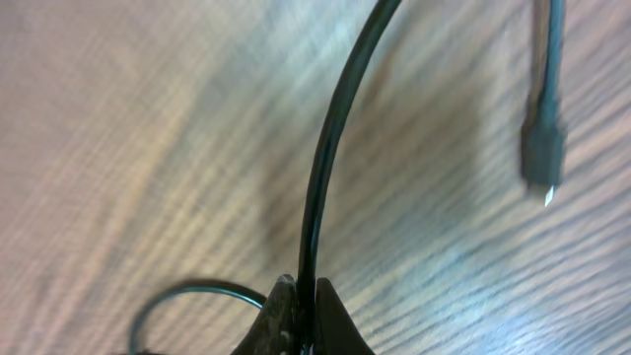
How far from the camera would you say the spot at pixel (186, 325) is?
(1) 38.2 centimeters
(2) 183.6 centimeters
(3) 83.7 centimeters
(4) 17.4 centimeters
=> 4
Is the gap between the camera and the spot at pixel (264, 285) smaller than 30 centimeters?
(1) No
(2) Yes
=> 2
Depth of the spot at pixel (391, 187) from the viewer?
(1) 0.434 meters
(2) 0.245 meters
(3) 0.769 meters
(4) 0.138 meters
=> 4
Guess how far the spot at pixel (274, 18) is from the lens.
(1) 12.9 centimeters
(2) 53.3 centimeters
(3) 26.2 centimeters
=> 1
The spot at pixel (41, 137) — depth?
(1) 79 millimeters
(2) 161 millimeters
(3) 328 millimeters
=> 2
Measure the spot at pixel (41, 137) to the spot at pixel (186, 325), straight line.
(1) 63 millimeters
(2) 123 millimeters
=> 2
